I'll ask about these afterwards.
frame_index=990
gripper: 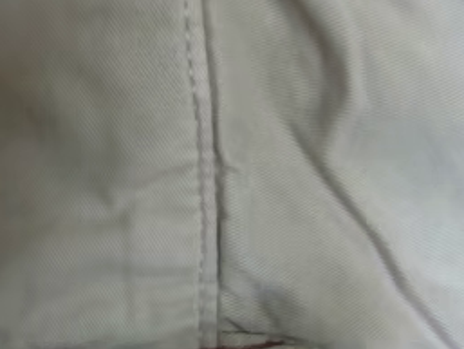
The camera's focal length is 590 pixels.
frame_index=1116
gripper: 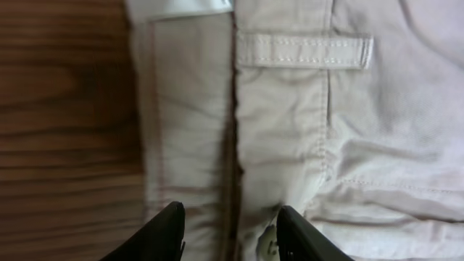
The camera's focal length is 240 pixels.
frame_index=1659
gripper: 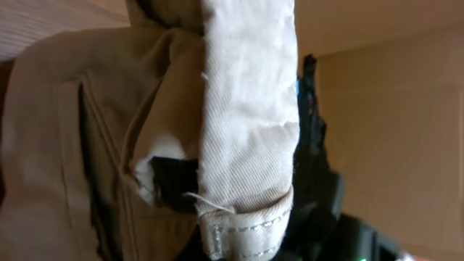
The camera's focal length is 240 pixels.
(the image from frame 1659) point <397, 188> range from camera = 33.0 in
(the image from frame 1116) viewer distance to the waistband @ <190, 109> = 4.3 in
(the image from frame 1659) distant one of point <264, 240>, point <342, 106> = point <342, 106>
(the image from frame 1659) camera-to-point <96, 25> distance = 10.3 in
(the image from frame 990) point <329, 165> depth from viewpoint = 4.3 in
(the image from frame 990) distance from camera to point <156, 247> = 3.8 in
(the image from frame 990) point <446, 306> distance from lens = 4.5 in
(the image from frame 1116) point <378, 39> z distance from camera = 4.6 in
